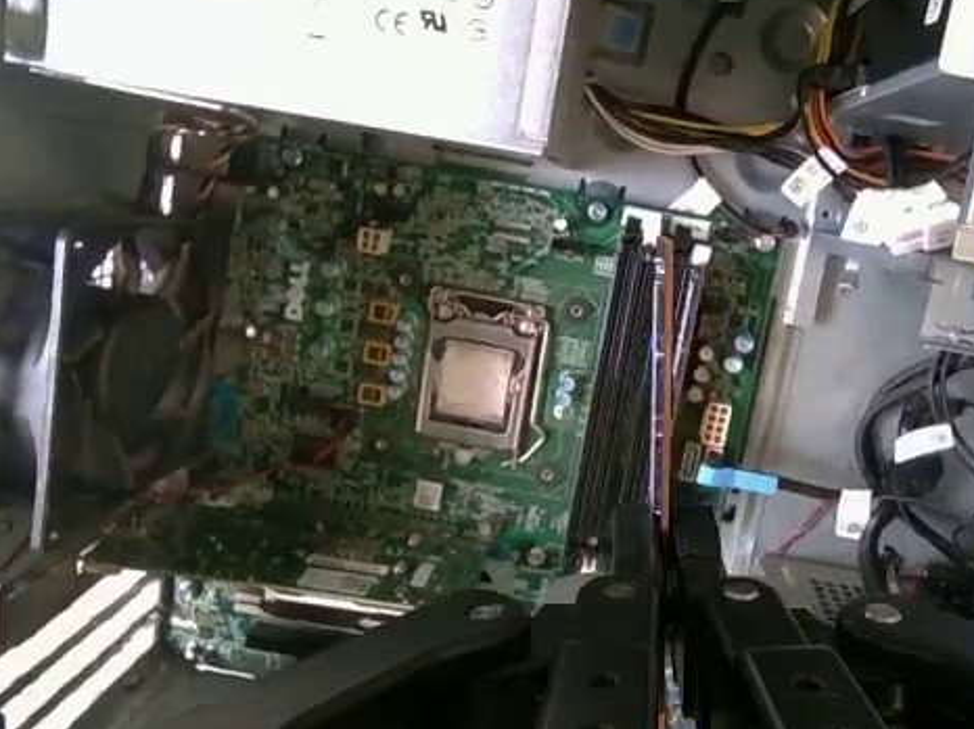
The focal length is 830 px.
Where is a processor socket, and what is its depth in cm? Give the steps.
Position in the image: (488, 339)
Endpoints: (467, 446), (492, 298)
Apparent size = √((492 − 467)² + (446 − 298)²) = 150 px
Physical size ≈ 6.7 cm
Depth = focal length × physical size / apparent size = 830 × 6.7 / 150 = 37.1 cm
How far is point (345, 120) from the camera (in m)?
0.209
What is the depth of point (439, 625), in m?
0.106
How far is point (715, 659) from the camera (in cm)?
10.8
